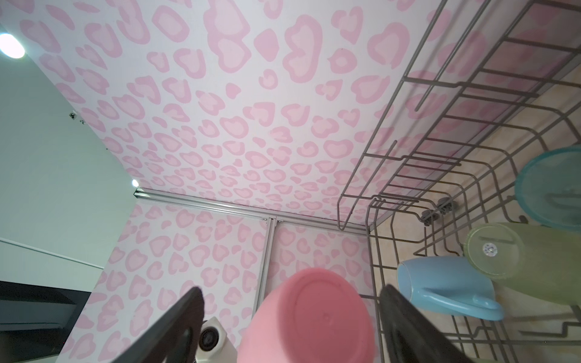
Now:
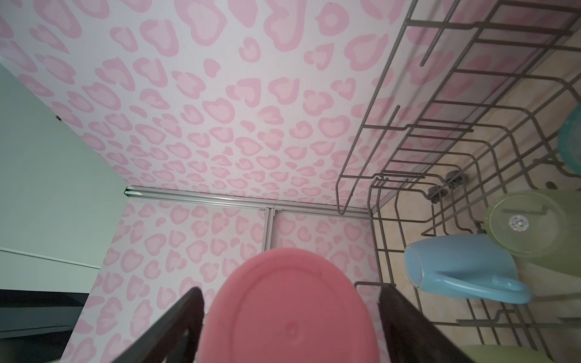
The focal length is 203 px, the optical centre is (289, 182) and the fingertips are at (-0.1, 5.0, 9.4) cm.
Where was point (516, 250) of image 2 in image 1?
[487, 272]
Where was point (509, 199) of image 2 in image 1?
[483, 229]
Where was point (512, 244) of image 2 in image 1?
[484, 266]
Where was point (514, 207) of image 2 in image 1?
[488, 235]
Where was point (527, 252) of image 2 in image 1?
[495, 274]
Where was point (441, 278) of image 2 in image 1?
[427, 294]
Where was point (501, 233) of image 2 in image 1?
[476, 256]
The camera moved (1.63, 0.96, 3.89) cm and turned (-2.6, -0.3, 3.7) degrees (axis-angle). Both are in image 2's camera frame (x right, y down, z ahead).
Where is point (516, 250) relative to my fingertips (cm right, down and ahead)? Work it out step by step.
Same point in image 1: (487, 272)
Lens distortion: small
With the camera's turn undone = (487, 272) rotated by (2.6, 0.3, -3.7) degrees = (491, 249)
Parallax in x = 491 − 516 = -25 px
Pixels from centre = 491 − 289 = 202 px
Depth = (focal length × move right − pixels from centre × move ahead) / parallax = (203 × 1.63 − 202 × 3.89) / (-25) = (330.89 − 785.78) / (-25) = -454.89 / (-25) = 18.2 cm
Right of the camera ≈ 20.5 cm
Down from the camera ≈ 5.7 cm
From the fingertips = (right, down, depth) − fingertips = (20.5, 5.7, 18.2) − (-0.1, 5.0, 9.4) = (20.6, 0.7, 8.8) cm
Is that point where the fingertips would close? no
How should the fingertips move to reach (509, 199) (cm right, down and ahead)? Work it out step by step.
Same point in image 1: (483, 229)
Lens distortion: small
With the camera's turn undone = (483, 229) rotated by (2.6, 0.3, -3.7) degrees = (486, 207)
Parallax in x = 486 − 509 = -23 px
Pixels from centre = 486 − 289 = 197 px
Depth = (focal length × move right − pixels from centre × move ahead) / parallax = (203 × 1.63 − 197 × 3.89) / (-23) = (330.89 − 766.33) / (-23) = -435.44 / (-23) = 18.9 cm
Right of the camera = (x − centre x) × depth / focal length = (509 − 289) × 18.9 / 203 = 20.5 cm
Down from the camera = (y − centre y) × depth / focal length = (199 − 182) × 18.9 / 203 = 1.6 cm
From the fingertips = (right, down, depth) − fingertips = (20.5, 1.6, 18.9) − (-0.1, 5.0, 9.4) = (20.6, -3.4, 9.5) cm
Is that point where the fingertips would close? no
